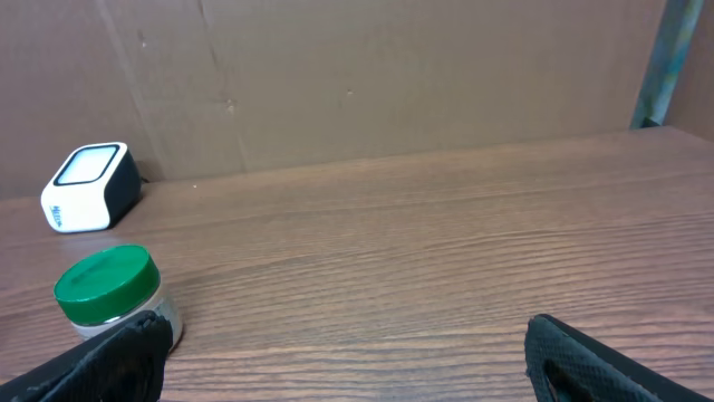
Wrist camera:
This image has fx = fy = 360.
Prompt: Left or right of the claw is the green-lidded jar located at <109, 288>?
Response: left

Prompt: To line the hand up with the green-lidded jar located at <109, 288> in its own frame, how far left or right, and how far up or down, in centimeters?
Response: left by 17.6 centimetres and down by 9.4 centimetres

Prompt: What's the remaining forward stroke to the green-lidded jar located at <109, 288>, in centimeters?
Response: ~13.5 centimetres

